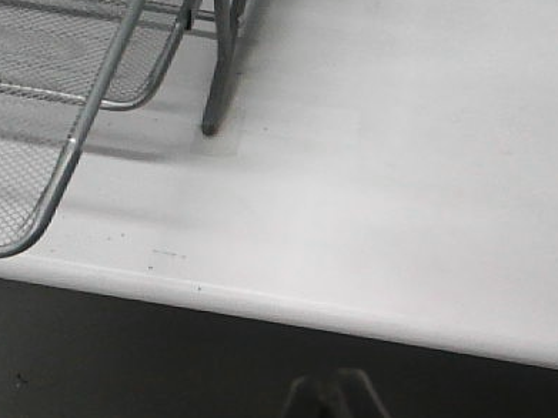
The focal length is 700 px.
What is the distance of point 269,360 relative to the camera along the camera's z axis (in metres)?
1.205

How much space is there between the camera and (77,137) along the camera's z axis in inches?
12.12

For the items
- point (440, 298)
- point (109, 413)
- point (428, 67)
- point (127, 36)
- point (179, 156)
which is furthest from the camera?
point (109, 413)

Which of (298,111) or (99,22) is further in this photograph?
(99,22)

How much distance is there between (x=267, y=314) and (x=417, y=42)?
0.238 metres

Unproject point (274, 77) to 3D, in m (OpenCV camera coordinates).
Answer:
(-0.003, -0.091, 0.492)

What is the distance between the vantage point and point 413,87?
486mm

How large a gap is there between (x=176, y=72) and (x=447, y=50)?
193mm

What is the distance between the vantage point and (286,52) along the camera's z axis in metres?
0.506

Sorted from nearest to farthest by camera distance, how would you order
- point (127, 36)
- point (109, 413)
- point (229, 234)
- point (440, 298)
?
point (127, 36)
point (440, 298)
point (229, 234)
point (109, 413)

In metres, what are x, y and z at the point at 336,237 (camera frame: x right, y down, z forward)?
(0.034, 0.017, 0.420)

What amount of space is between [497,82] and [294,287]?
0.700 ft

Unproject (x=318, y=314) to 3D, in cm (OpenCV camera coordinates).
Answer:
(2.3, 6.0, 39.4)

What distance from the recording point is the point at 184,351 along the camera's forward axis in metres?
1.234

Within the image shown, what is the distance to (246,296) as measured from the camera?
1.315ft

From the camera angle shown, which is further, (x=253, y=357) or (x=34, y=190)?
(x=253, y=357)

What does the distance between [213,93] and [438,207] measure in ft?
0.546

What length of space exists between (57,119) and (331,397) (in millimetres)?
413

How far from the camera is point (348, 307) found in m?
0.395

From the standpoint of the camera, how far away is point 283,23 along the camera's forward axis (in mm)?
521

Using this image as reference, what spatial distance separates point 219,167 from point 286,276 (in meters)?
0.089

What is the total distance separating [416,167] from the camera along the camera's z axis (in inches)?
17.65

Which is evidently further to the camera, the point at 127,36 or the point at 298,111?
the point at 298,111
